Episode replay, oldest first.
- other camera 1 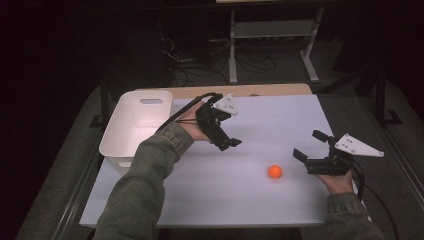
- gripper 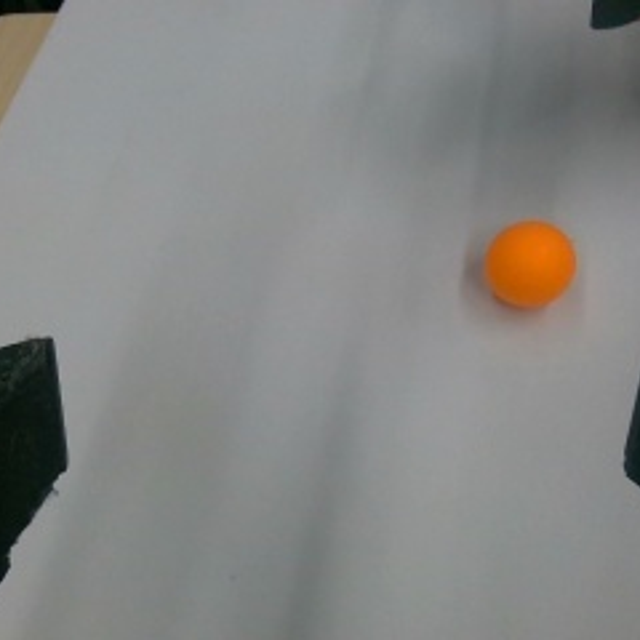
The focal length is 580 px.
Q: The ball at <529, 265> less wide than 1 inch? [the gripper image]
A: nope
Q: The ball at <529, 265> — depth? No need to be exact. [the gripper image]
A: 10 inches
